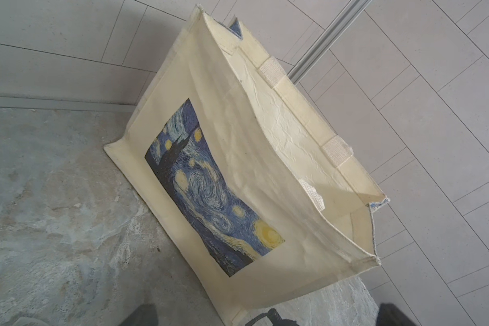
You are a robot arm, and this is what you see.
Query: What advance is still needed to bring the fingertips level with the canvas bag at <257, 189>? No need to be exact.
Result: about 20 centimeters
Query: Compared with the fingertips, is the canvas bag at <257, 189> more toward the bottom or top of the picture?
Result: top
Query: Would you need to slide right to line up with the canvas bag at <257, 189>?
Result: no
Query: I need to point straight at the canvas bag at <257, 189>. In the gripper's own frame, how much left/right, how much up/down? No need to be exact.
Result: 1 centimeter to the left; 8 centimeters down
